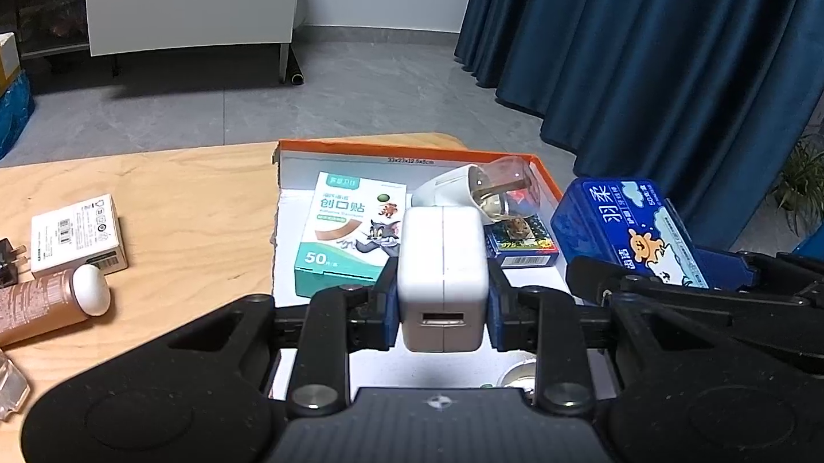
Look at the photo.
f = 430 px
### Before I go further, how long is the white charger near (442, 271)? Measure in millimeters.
49 mm.

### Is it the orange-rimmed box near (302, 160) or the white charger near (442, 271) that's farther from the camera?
The orange-rimmed box.

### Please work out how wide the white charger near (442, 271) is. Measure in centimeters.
3 cm.

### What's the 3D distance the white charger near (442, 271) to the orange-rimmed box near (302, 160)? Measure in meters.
0.24 m.

